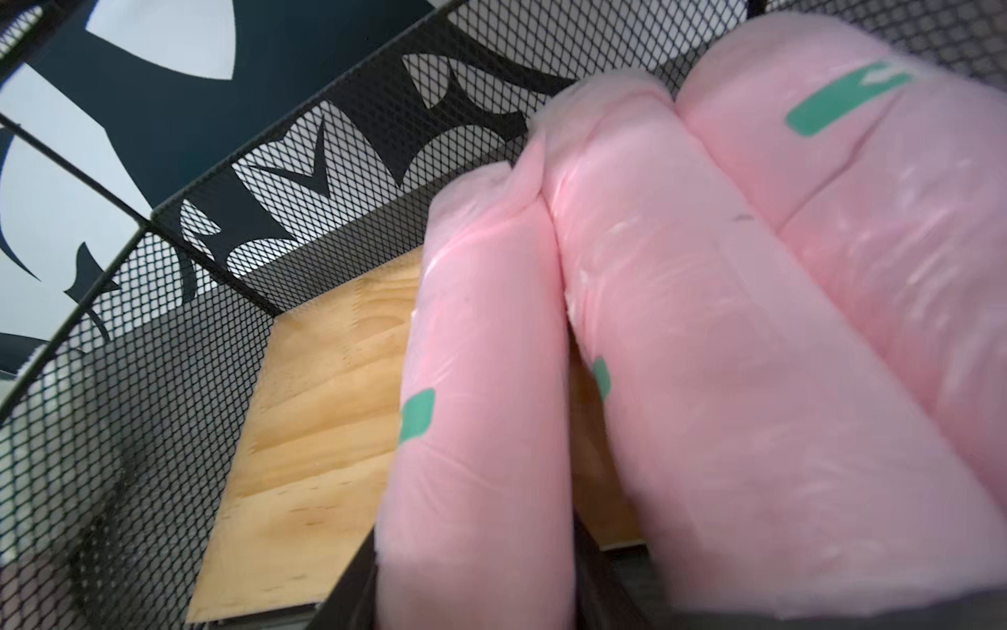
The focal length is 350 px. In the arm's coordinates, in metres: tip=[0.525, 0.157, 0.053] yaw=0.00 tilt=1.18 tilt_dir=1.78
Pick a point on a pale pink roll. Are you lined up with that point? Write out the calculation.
Pale pink roll: at (809, 500)
Where the gripper would land if lowered straight down: (487, 519)
Error right in the picture ≈ 0.065 m
Error up in the picture ≈ -0.006 m (measured parallel to the ground, though from here the point appears above the landing spot)
Picture right, in the arm's axes = (cos(yaw), sin(yaw)) = (cos(0.00), sin(0.00)) = (1.000, 0.000)
Picture up, in the arm's axes = (-sin(yaw), cos(yaw)) = (0.000, 1.000)
Move = error right × picture right + error up × picture up = 0.065 × (1.000, 0.000) + (-0.006) × (0.000, 1.000) = (0.065, -0.006) m
Target = tip + move = (0.525, 0.157) + (0.065, -0.006) = (0.590, 0.151) m
Distance to move = √(0.065² + (-0.006)²) = 0.065 m
Lined up (within 0.02 m)? 0.065 ≥ 0.02, so no
